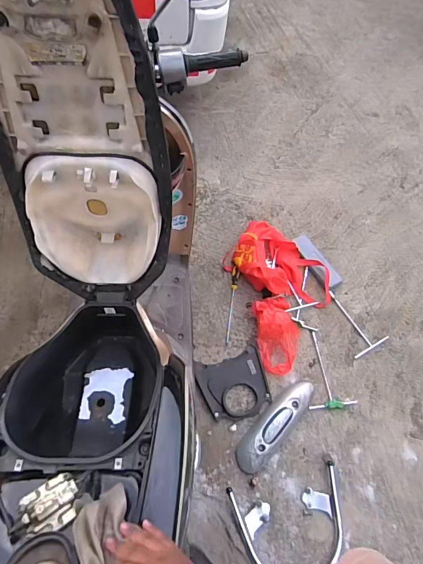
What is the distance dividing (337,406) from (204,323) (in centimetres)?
57.8

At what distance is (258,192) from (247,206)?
0.107 meters

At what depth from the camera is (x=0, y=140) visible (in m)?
0.670

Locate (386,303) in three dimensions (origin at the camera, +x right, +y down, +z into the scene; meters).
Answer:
(0.744, 0.087, 1.637)

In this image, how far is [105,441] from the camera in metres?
0.889

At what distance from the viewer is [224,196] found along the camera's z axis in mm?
1890

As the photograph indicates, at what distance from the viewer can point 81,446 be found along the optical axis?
87.4cm

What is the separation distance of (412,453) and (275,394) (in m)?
0.496

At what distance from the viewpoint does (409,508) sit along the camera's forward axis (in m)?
1.316

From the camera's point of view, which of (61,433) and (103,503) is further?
(61,433)

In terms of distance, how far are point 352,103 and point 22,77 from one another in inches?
85.65

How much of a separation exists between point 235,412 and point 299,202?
1.051m

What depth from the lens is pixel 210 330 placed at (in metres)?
1.561

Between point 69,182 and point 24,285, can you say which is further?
point 24,285

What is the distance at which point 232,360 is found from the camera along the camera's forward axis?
4.937ft

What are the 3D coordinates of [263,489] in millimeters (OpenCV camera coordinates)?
(168, 666, 1315)

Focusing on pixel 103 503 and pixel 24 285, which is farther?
pixel 24 285

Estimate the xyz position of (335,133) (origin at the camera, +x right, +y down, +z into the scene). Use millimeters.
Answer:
(717, -862, 2126)

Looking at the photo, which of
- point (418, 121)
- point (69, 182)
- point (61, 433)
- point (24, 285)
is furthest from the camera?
point (418, 121)

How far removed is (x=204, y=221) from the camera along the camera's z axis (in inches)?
71.55

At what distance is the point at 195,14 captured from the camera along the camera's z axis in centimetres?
139.0

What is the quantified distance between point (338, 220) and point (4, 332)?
60.42 inches

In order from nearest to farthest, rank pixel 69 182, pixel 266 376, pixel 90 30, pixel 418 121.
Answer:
pixel 90 30
pixel 69 182
pixel 266 376
pixel 418 121
